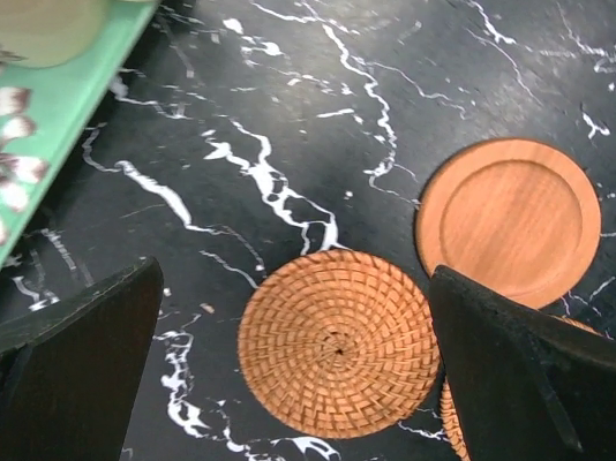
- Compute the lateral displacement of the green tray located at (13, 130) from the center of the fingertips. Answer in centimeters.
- 14.7 cm to the left
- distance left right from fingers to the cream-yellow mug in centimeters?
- 10.2 cm to the left
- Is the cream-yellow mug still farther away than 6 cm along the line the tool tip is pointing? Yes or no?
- Yes
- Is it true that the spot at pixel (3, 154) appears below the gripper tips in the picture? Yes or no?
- No
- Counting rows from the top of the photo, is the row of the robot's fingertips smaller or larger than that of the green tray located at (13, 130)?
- Larger
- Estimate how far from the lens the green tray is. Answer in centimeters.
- 23.2 cm
